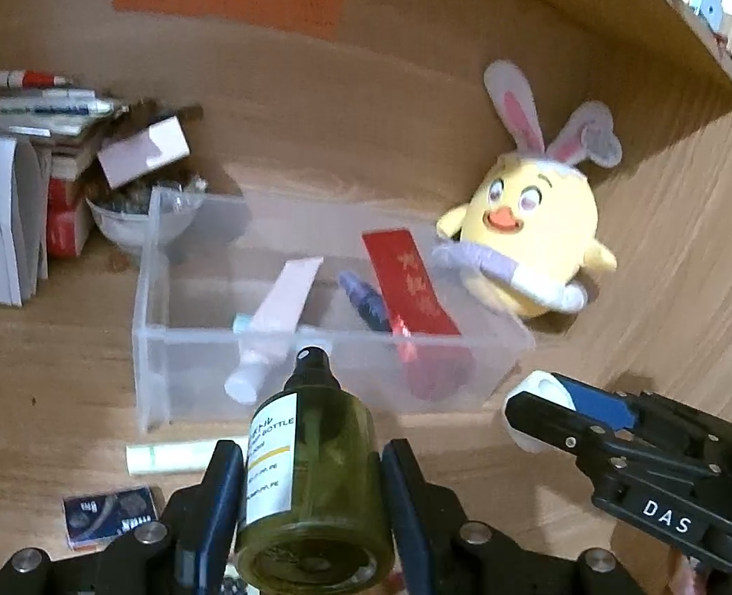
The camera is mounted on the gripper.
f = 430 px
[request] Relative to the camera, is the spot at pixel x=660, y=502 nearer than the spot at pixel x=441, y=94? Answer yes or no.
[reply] Yes.
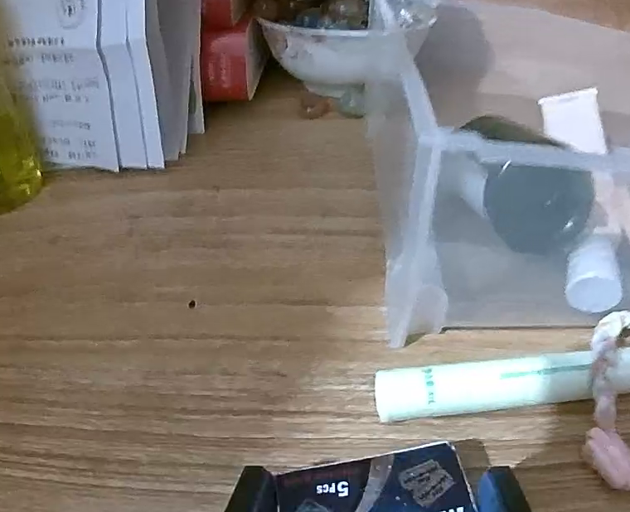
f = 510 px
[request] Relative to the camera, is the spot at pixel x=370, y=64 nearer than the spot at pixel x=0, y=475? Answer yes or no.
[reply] No.
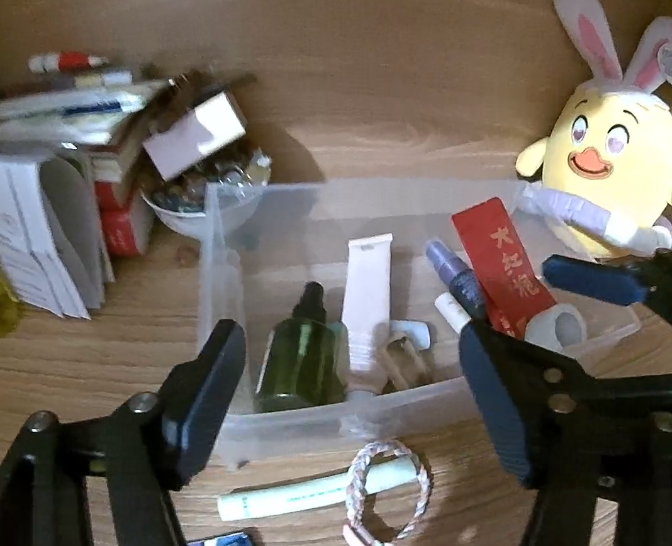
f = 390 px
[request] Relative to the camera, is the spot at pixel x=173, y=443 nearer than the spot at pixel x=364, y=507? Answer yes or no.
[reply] Yes.
